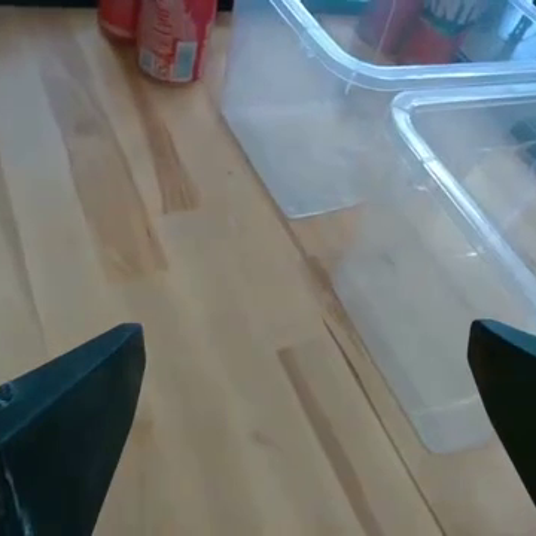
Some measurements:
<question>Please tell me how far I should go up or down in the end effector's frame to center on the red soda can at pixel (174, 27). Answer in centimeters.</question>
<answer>up by 10.1</answer>
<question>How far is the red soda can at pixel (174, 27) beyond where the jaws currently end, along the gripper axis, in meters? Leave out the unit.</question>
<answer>0.356</answer>
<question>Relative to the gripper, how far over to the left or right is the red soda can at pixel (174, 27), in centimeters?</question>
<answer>left by 9.4</answer>
